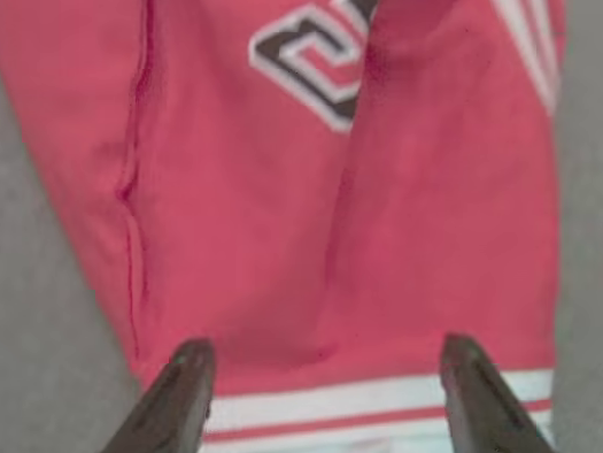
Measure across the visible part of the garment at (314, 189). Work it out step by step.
Physical size ≈ 14.9 cm
Edges: (79, 256), (554, 122)
Apparent size = sqrt((554 - 79)^2 + (256 - 122)^2) = 494 px
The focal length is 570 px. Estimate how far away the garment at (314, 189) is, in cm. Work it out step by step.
Depth = focal length * physical size / apparent size = 570 * 14.9 / 494 = 17.2 cm
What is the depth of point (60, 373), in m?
0.177
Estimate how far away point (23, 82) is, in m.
0.180
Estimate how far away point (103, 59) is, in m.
0.177
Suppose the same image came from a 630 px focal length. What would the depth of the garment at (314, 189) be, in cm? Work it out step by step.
Depth = focal length * physical size / apparent size = 630 * 14.9 / 494 = 19.0 cm
